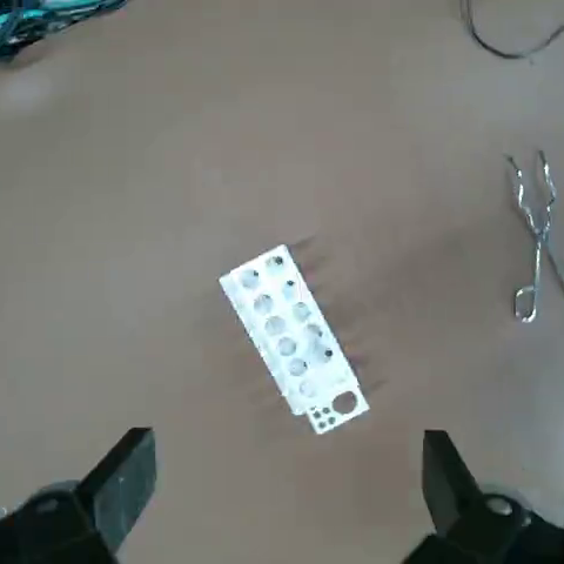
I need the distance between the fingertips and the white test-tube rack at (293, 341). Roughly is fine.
38 centimetres.
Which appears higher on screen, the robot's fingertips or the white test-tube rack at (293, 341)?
The white test-tube rack at (293, 341).
